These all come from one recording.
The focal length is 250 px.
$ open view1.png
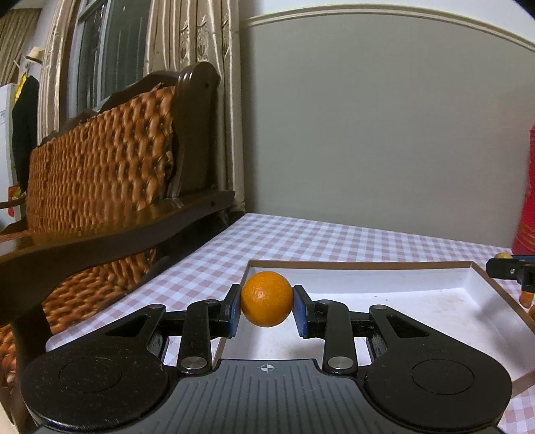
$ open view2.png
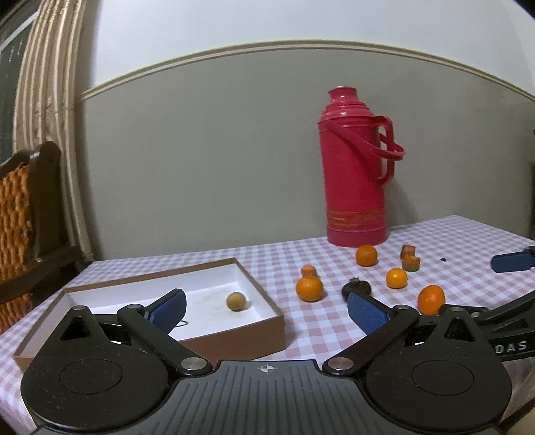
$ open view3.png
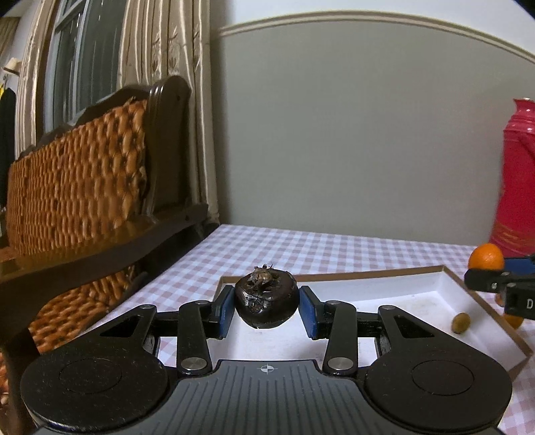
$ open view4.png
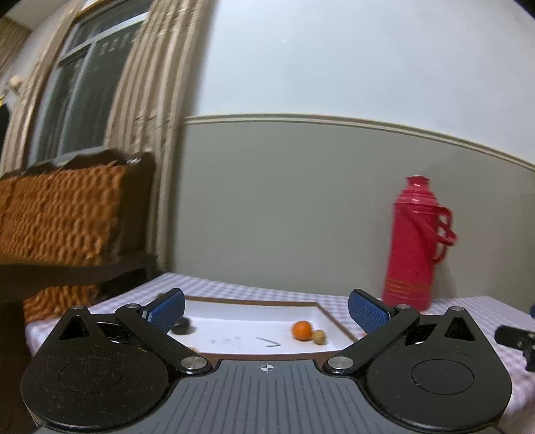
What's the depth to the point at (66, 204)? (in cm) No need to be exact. 69 cm
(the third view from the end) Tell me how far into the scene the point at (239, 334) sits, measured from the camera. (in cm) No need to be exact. 23 cm
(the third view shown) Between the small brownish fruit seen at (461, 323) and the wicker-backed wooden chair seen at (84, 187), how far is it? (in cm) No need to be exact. 87 cm
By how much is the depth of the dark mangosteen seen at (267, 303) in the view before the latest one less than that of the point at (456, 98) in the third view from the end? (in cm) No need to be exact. 46 cm
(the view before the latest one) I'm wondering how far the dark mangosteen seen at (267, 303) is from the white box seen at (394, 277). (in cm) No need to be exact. 25 cm
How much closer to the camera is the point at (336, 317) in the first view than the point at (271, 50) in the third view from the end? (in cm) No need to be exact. 48 cm
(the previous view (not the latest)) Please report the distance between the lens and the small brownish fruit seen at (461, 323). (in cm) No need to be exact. 22 cm
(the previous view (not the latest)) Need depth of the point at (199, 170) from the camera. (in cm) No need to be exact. 62 cm
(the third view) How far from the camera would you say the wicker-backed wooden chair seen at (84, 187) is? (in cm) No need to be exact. 57 cm
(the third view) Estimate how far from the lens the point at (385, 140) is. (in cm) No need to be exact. 50 cm
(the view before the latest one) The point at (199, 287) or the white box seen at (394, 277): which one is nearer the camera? the white box seen at (394, 277)
